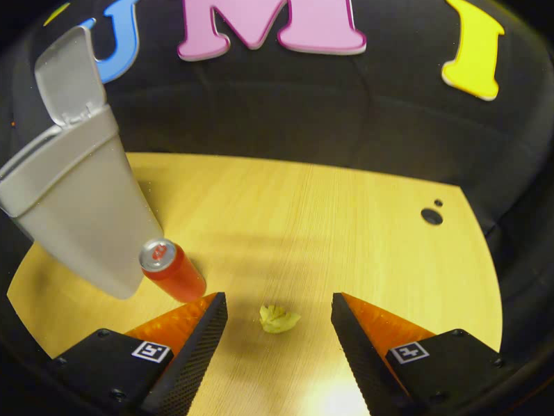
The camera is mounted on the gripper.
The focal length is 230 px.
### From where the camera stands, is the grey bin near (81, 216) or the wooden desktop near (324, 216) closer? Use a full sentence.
Measured from the camera, the closer of the grey bin near (81, 216) and the wooden desktop near (324, 216) is the grey bin.

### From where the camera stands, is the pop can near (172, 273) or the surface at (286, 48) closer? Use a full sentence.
Measured from the camera, the closer of the pop can near (172, 273) and the surface at (286, 48) is the pop can near (172, 273).

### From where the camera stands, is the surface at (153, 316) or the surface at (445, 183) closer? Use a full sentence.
Measured from the camera, the closer of the surface at (153, 316) and the surface at (445, 183) is the surface at (153, 316).

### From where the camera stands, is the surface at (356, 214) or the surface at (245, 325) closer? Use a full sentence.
Measured from the camera, the closer of the surface at (356, 214) and the surface at (245, 325) is the surface at (245, 325).

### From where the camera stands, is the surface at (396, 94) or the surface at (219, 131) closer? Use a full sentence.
Measured from the camera, the closer of the surface at (396, 94) and the surface at (219, 131) is the surface at (396, 94).

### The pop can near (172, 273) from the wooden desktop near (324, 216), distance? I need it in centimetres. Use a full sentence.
The wooden desktop near (324, 216) lies at a distance from the pop can near (172, 273) of about 28.6 cm.

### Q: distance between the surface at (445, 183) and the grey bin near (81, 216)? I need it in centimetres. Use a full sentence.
The distance separating the surface at (445, 183) and the grey bin near (81, 216) is roughly 72.2 cm.

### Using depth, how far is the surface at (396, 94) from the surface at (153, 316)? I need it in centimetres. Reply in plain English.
Straight-line distance, the surface at (396, 94) to the surface at (153, 316): 58.4 cm.

